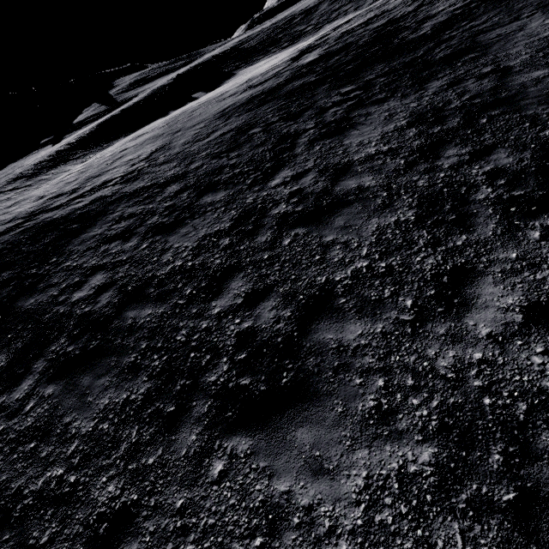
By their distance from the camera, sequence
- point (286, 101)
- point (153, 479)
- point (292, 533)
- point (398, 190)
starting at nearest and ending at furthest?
point (292, 533) → point (153, 479) → point (398, 190) → point (286, 101)

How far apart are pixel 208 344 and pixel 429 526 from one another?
142 inches

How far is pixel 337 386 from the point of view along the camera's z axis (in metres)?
3.72

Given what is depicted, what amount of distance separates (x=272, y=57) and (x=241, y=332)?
33.2 m

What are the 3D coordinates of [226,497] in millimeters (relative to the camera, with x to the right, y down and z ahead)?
(-583, 2690, 3305)

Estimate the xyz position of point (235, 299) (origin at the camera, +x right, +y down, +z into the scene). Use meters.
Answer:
(-0.75, 0.48, 5.24)

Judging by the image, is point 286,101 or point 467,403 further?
point 286,101

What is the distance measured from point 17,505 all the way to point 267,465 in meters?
3.86

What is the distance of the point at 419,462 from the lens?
9.75ft

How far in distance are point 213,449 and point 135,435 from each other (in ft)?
4.44

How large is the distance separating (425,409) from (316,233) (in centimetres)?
367

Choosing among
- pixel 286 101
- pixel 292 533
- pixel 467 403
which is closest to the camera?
pixel 292 533

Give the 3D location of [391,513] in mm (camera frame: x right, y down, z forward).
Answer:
(1191, 2429, 2791)

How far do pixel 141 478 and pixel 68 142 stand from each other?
1191 inches

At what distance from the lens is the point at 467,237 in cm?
468

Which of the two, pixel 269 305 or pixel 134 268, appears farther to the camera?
pixel 134 268

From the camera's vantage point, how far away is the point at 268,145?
31.4ft

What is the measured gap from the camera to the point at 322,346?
413 cm

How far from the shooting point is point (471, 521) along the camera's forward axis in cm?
260

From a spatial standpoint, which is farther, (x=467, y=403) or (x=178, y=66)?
(x=178, y=66)

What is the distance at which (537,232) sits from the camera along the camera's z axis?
436 centimetres

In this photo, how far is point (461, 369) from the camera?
3.42 meters

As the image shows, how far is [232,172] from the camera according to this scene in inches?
354
